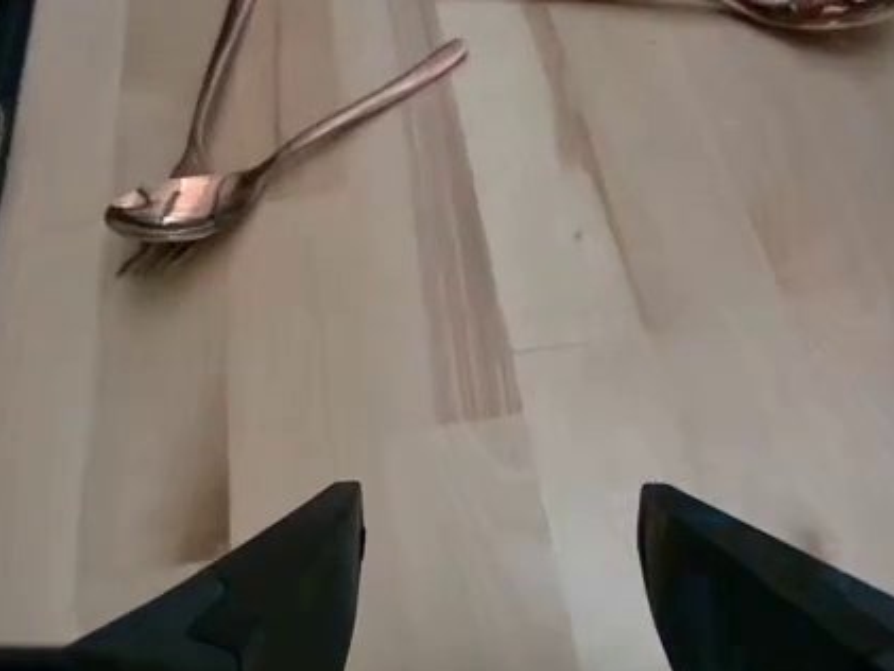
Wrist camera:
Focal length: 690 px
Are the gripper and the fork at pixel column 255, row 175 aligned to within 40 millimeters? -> No.
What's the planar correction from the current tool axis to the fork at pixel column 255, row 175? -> 79 millimeters to the left, 39 millimeters up.
